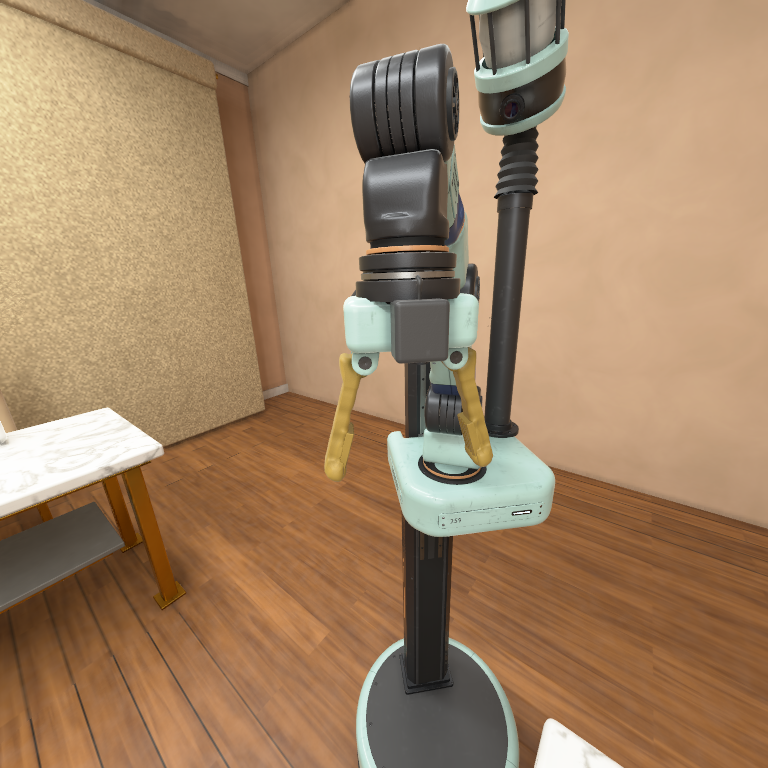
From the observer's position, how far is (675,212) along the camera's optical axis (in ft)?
5.286

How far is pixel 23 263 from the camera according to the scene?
1.956 m

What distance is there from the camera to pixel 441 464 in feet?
1.884

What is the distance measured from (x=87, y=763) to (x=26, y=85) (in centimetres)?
317.1

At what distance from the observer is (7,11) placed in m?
1.764

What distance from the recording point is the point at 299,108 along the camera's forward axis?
2837mm

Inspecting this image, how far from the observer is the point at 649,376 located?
1.845 meters

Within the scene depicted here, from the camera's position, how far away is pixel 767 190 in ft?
4.667

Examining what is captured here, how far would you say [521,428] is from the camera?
2.381 meters

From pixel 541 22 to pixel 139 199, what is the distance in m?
2.881

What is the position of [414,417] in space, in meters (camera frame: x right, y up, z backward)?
(0.063, -0.069, -0.674)

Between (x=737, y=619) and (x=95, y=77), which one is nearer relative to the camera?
(x=737, y=619)

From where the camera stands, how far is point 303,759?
37.10 inches

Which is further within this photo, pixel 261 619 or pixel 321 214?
pixel 321 214

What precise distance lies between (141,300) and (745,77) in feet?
11.742

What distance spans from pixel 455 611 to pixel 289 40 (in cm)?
414.1

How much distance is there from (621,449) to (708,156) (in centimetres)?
154.6

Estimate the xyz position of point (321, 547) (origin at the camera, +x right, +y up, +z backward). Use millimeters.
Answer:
(-323, -846, -1687)

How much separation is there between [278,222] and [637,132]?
2.974 metres

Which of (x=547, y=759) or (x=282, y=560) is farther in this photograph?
(x=282, y=560)

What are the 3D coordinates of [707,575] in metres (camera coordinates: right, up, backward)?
(1.452, -0.859, -1.463)

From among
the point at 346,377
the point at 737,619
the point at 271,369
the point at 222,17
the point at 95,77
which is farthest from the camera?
the point at 271,369

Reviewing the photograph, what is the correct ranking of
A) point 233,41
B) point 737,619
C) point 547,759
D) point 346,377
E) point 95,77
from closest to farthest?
point 346,377
point 547,759
point 737,619
point 95,77
point 233,41
